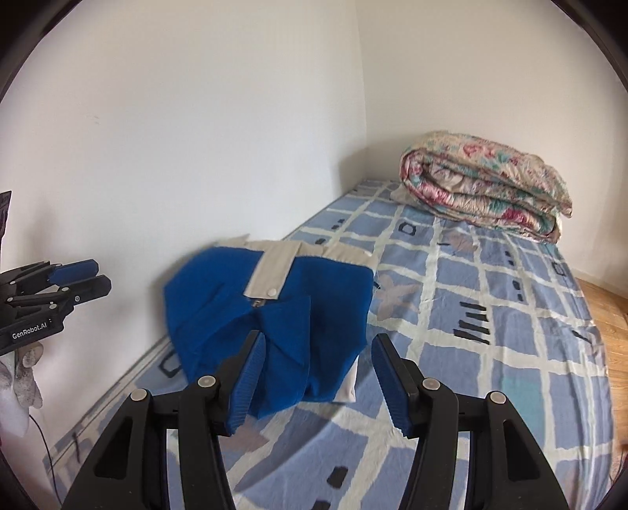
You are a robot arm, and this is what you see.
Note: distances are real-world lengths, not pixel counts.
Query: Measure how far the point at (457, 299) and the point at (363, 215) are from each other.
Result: 49.2 cm
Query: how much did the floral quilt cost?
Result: can't tell from a photo.
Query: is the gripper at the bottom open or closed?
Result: it's open, with a wide gap between its fingers.
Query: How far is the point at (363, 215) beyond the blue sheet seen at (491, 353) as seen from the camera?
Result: 51.3 cm
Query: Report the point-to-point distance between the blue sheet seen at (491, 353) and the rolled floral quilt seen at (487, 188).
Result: 63.5 cm
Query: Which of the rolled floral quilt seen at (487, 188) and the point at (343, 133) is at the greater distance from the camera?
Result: The point at (343, 133)
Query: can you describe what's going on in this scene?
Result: a gripper is reaching over a bed-like surface covered with a blue and white patterned sheet, set against plain white walls. a bright blue cloth item with a beige band lies near the gripper, and a folded floral quilt sits at the far end. there's some wooden floor on the right and part of another gripper on the left.
